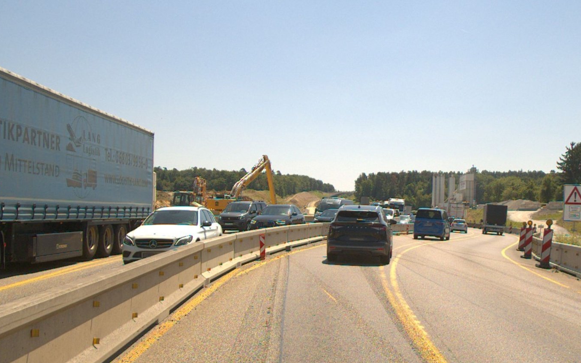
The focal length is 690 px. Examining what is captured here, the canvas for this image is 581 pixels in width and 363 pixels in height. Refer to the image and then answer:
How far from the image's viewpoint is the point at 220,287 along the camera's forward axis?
1301 cm

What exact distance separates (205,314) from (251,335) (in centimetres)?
179

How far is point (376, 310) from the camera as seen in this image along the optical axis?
33.8 feet

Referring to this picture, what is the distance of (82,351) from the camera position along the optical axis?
6.05m

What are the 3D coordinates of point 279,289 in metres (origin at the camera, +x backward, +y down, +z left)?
(-12.59, 1.87, 0.19)

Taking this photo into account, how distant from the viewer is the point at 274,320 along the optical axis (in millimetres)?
9260

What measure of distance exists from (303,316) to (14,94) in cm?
848

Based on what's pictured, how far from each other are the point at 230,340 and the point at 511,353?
3130 mm

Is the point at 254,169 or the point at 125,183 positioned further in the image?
the point at 254,169

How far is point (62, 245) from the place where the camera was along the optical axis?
17175 mm

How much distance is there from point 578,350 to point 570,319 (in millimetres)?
2708

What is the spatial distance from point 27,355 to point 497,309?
7.98 metres

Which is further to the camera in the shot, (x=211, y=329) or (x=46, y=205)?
(x=46, y=205)

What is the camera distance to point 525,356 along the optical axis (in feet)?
23.4

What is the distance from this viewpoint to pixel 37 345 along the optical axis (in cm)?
511

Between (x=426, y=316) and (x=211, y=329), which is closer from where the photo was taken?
(x=211, y=329)

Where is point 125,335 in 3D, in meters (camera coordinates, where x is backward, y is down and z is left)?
(-7.32, 1.54, 1.72)

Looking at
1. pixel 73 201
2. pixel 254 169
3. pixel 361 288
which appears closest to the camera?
pixel 361 288

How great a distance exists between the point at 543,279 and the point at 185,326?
11.1 m

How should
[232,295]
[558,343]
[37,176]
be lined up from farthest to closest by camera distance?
1. [37,176]
2. [232,295]
3. [558,343]

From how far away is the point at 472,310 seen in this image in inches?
423

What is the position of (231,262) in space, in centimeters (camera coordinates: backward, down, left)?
(-1638, 183, 138)

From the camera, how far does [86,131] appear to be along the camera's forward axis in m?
18.6
